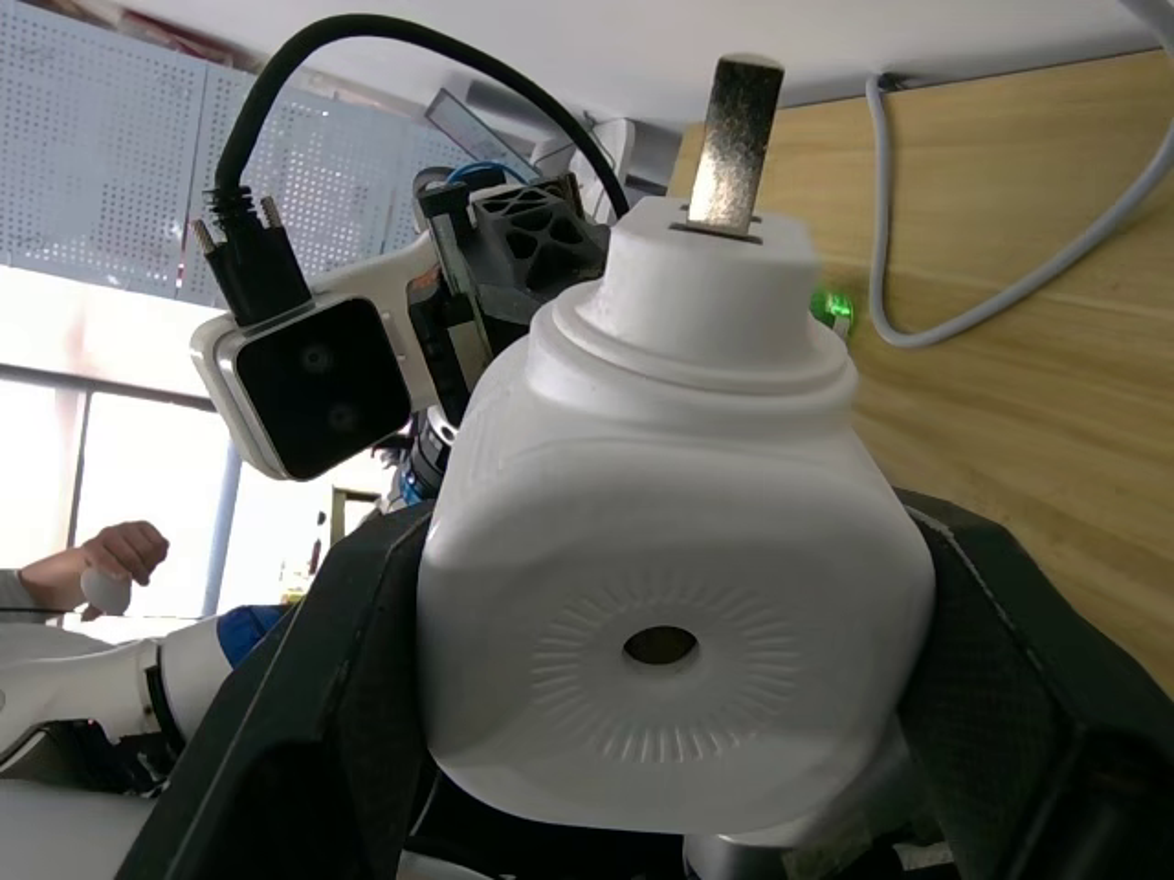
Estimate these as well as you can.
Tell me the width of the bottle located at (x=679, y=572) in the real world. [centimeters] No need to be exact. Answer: 5 cm.
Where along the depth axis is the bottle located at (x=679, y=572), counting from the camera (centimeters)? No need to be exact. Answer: 7 cm.
